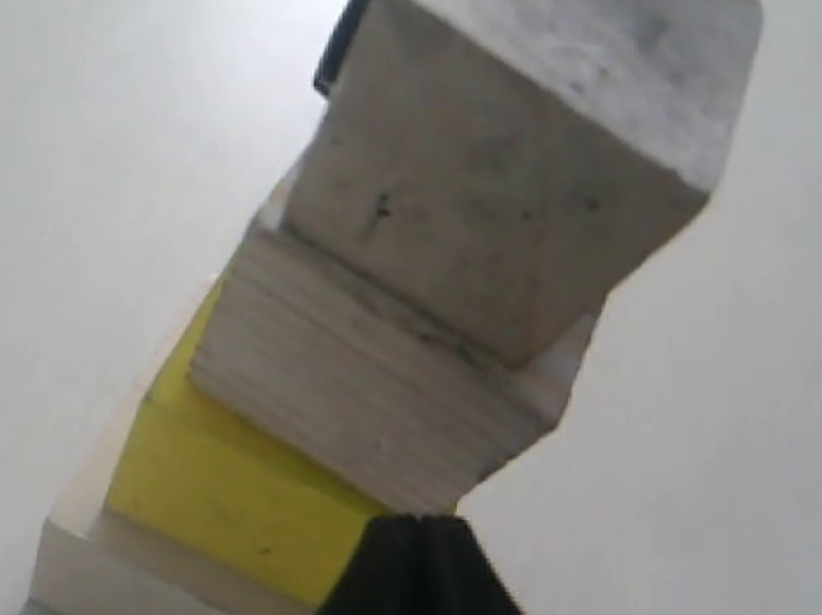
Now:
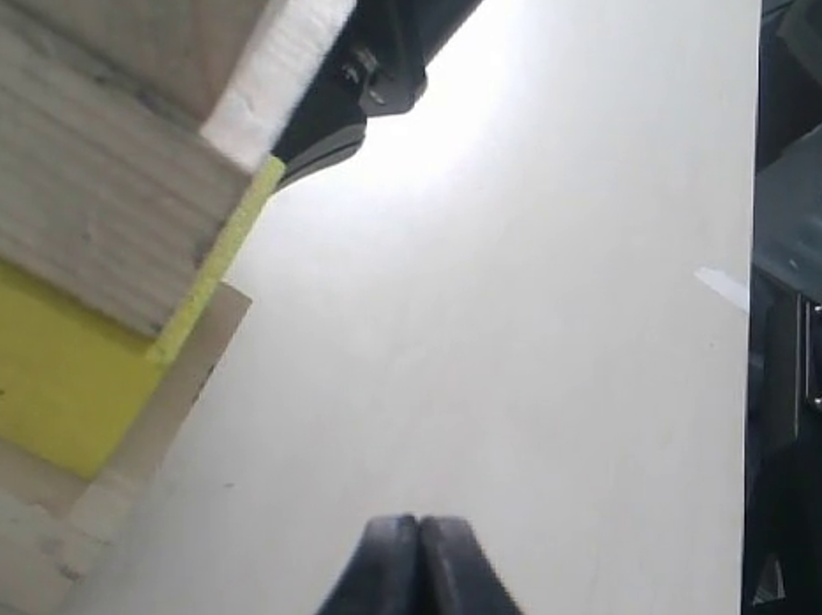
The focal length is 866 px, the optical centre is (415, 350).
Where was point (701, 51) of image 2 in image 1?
[801, 39]
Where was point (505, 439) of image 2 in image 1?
[640, 538]
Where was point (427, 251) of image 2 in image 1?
hidden
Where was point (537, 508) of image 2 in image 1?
[681, 612]
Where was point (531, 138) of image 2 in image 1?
hidden
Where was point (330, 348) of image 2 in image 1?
hidden
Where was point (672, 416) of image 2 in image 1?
[814, 478]
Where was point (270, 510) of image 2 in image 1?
out of view
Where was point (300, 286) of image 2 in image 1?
hidden
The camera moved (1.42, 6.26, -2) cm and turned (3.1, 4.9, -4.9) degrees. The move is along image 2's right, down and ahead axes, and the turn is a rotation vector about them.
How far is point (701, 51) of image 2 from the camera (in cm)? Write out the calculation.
Match in image 1: (801, 39)
Lens distortion: small
Without the rotation = (801, 39) rotated by (-3.1, -4.9, 4.9) degrees = (732, 130)
Disparity in y = 130 − 51 = 79 px
Pixels from centre = 130 − 350 = -220 px
Depth = (focal length × move down − pixels from centre × move ahead) / disparity = (866 × 6.26 − (-220) × (-2)) / 79 = (5421.16 − 440) / 79 = 4981.16 / 79 = 63.1 cm
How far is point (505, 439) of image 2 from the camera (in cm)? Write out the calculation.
Match in image 1: (640, 538)
Lens distortion: small
Without the rotation = (640, 538) rotated by (-3.1, -4.9, 4.9) degrees = (546, 599)
Disparity in y = 599 − 439 = 160 px
Pixels from centre = 599 − 350 = 249 px
Depth = (focal length × move down − pixels from centre × move ahead) / disparity = (866 × 6.26 − 249 × (-2)) / 160 = (5421.16 − (-498)) / 160 = 5919.16 / 160 = 37.0 cm
